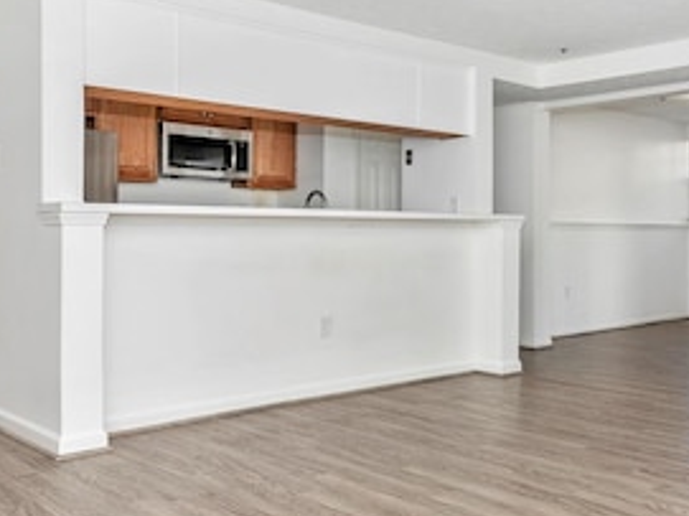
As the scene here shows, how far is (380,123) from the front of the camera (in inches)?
217

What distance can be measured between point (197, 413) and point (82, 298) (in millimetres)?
958

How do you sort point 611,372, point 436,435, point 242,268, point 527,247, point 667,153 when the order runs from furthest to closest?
point 667,153, point 527,247, point 611,372, point 242,268, point 436,435

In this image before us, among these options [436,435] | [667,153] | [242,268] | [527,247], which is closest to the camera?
[436,435]

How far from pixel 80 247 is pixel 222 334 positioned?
3.34 ft

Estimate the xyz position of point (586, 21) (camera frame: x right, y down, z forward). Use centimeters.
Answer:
(153, -150, 495)

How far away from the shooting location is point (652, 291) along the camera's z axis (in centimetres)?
889

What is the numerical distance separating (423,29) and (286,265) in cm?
177

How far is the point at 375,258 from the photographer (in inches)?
218

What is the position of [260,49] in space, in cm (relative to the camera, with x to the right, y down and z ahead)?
(-45, -122, 491)

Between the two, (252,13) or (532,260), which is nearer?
(252,13)

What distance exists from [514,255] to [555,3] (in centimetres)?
203

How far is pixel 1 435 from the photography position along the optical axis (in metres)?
4.54

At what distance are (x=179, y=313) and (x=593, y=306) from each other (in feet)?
16.4

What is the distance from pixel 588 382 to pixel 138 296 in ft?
9.68

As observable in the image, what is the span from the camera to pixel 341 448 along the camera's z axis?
398 cm

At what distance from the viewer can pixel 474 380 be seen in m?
5.73

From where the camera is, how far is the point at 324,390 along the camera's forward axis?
523 centimetres

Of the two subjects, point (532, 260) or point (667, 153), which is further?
point (667, 153)

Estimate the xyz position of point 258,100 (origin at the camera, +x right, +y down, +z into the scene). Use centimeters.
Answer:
(-47, -92, 491)

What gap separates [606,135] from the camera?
8.51m

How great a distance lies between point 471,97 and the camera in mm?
5956

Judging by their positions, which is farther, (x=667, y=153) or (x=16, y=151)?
(x=667, y=153)
